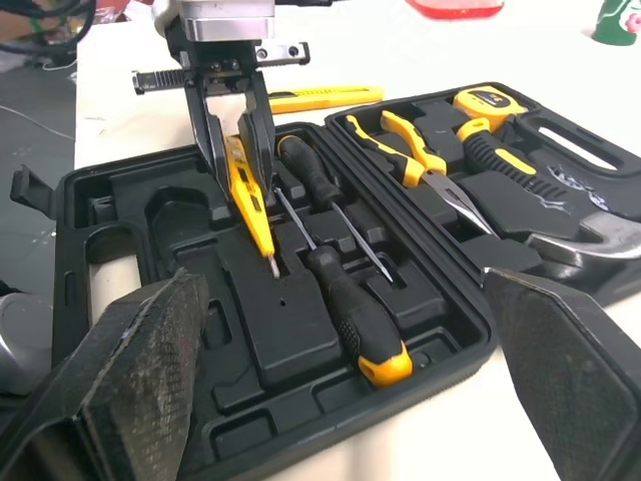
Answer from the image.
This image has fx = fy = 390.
At what distance from the camera does the point at [290, 405] appear? I need it in centimeters. Roughly is fine. -> 17 cm
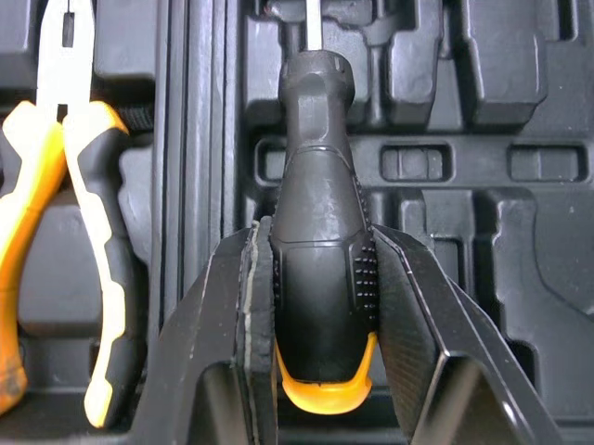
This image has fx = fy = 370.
At what distance from the camera does the point at [349, 303] appear? I need it in centimeters. Roughly is fine. -> 8 cm
